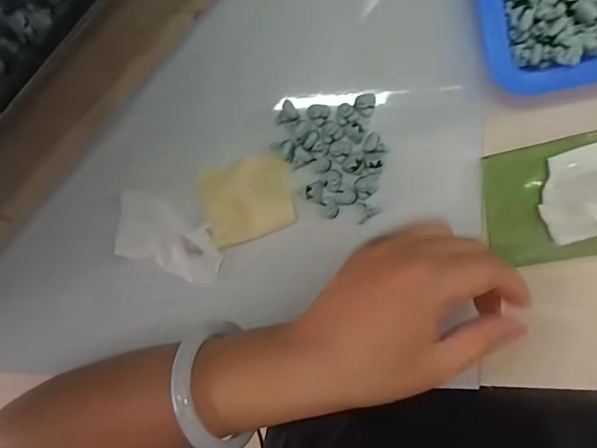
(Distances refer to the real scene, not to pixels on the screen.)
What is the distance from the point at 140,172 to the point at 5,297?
0.394 ft

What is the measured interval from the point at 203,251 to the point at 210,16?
0.440 feet

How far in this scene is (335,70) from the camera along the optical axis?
271mm

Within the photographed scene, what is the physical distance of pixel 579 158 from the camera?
22.4 centimetres

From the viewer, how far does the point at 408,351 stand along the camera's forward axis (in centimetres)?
18.1

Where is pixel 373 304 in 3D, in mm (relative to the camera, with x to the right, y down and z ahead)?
(32, 35, 183)

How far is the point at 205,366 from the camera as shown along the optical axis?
0.215 meters

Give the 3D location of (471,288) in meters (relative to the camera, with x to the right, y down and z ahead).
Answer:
(0.073, 0.027, 0.182)

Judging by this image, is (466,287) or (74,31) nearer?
(466,287)

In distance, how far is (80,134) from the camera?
0.299 m

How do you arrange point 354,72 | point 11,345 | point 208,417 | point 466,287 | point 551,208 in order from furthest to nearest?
point 11,345 > point 354,72 > point 551,208 > point 208,417 > point 466,287

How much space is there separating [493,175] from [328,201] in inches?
3.58

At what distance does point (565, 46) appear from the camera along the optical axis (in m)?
0.203

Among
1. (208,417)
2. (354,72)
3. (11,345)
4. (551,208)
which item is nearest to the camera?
(208,417)

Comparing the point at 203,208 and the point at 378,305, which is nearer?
the point at 378,305

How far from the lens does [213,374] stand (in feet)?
0.691

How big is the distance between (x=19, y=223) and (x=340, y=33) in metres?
0.236

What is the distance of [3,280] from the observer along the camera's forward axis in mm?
266

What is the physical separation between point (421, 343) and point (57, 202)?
222 millimetres

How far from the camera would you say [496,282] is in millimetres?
185

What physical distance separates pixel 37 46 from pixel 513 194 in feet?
0.866

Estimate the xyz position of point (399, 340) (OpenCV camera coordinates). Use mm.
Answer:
(42, 49, 179)

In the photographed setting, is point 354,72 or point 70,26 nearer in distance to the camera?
point 70,26
